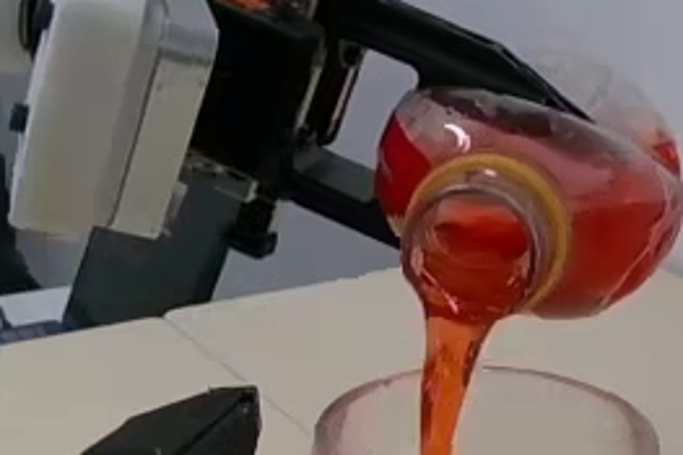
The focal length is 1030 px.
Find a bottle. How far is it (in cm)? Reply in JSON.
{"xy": [531, 209], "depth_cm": 18.0}
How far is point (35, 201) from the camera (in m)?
0.196
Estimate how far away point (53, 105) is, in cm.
18.6
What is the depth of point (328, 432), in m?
0.210
